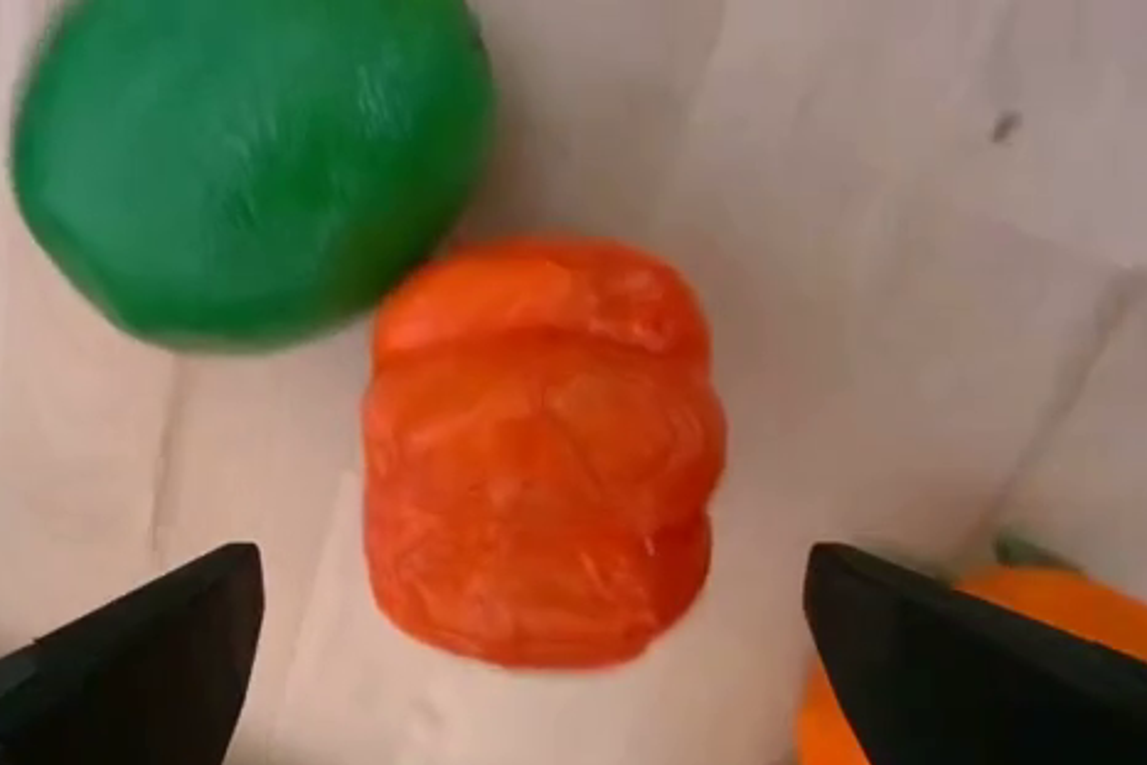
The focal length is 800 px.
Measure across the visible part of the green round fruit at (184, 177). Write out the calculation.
Actual span: about 7.3 cm
Endpoints: (13, 177), (478, 177)
Span in the image = 478 - 13 = 465 px
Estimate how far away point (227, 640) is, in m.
0.09
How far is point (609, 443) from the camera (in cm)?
11.2
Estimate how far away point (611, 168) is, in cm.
15.9
